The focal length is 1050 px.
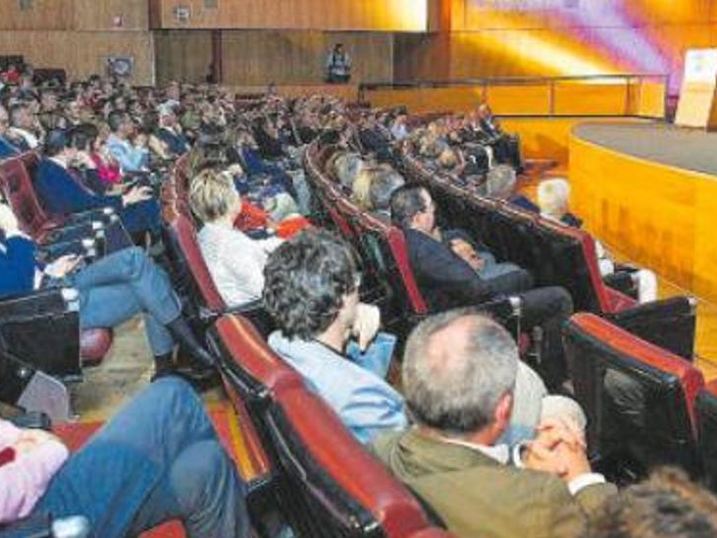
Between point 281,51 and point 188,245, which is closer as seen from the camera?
point 188,245

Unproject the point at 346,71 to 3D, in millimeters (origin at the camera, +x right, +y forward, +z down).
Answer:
(-199, 17609, -3329)

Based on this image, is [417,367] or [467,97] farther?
[467,97]

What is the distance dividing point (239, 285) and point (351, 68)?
15167mm

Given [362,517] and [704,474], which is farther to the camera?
[704,474]

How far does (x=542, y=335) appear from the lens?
132 inches

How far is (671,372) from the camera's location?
178cm

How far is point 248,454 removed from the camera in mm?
3055

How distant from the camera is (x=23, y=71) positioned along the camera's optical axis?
47.9ft

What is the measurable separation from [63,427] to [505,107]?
507 inches

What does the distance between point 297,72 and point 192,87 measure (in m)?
3.84

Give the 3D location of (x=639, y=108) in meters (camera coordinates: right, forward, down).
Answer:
(3.63, 13.63, -2.08)

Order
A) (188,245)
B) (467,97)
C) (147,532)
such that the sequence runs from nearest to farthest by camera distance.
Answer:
1. (147,532)
2. (188,245)
3. (467,97)

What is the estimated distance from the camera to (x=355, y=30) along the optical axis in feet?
56.9

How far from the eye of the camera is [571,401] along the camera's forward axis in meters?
2.18

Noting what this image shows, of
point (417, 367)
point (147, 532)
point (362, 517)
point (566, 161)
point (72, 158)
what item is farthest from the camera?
point (566, 161)

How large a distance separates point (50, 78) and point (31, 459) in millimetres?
14244

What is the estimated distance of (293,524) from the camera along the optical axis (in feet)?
5.43

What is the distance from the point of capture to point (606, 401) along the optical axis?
202cm

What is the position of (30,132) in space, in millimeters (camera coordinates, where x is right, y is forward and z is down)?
(-2352, 7464, -982)

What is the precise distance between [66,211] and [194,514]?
3735mm

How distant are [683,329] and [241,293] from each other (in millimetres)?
1385

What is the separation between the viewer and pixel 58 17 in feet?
53.3
